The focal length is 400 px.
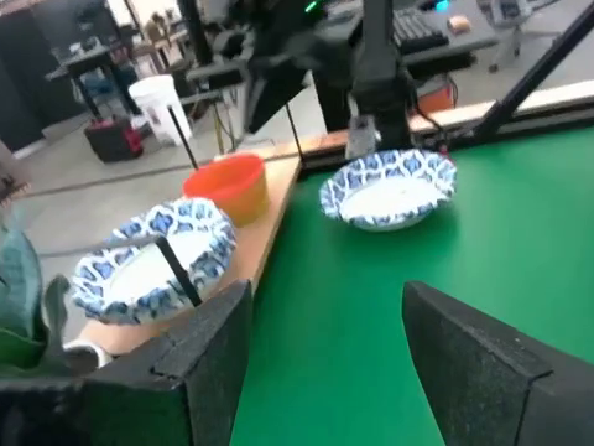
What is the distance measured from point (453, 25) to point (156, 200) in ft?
8.087

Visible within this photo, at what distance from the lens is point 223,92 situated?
3.756 ft

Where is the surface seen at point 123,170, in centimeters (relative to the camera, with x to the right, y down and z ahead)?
(-163.9, -49.5, 375.1)

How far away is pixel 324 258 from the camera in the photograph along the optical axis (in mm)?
512

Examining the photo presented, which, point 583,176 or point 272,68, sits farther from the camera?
point 583,176

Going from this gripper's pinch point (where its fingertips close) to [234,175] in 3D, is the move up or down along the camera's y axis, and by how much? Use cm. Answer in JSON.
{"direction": "up", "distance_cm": 8.9}

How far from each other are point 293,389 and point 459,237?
0.261m

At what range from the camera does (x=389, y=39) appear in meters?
0.588

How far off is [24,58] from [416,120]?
5429mm

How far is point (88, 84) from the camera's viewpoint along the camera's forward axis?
452.6 cm

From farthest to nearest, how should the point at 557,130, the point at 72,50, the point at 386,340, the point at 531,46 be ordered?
the point at 72,50 → the point at 531,46 → the point at 557,130 → the point at 386,340

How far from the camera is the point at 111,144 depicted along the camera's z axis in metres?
3.845

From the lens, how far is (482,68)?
325.7 centimetres

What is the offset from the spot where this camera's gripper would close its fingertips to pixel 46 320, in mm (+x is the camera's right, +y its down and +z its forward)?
(-207, 57, 202)

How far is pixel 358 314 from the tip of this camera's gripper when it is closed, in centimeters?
32.5

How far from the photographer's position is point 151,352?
0.215ft

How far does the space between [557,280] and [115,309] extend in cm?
41.9

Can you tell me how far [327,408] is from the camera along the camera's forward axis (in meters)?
0.344

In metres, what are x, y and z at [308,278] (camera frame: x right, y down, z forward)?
(0.014, 0.067, 0.489)

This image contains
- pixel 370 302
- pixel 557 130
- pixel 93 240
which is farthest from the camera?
pixel 93 240

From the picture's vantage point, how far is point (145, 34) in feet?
15.370

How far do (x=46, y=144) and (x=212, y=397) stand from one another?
20.359 feet

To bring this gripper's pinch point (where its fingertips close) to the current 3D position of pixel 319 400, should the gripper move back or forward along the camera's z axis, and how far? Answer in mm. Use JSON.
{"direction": "forward", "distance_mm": 242}

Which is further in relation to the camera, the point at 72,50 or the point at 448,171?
the point at 72,50

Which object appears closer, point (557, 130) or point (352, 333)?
point (352, 333)

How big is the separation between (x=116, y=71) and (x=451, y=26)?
4419 mm

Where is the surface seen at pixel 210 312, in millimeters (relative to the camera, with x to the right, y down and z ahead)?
(-18, 19, 83)
